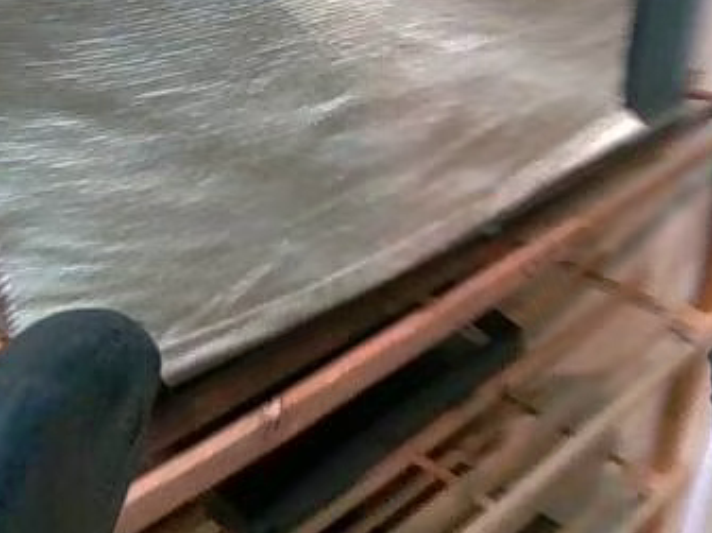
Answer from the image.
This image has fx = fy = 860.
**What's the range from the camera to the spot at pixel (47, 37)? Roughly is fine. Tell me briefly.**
The spot at pixel (47, 37) has a depth from the camera of 24 cm.

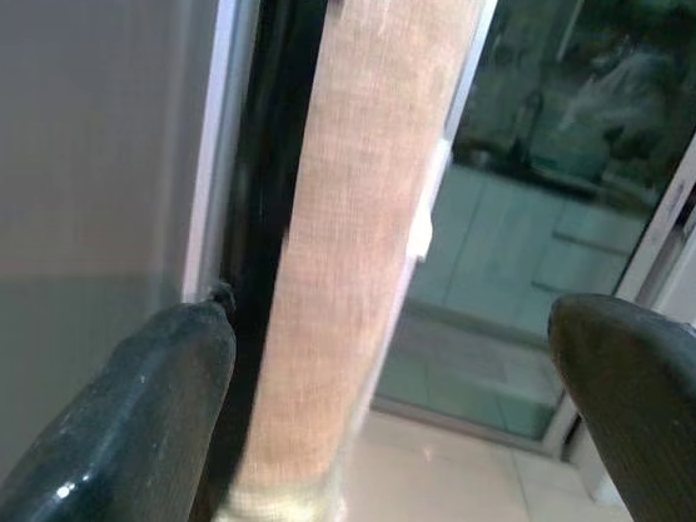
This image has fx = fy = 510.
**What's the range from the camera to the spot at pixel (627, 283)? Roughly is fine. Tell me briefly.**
The spot at pixel (627, 283) has a depth from the camera of 115 cm.

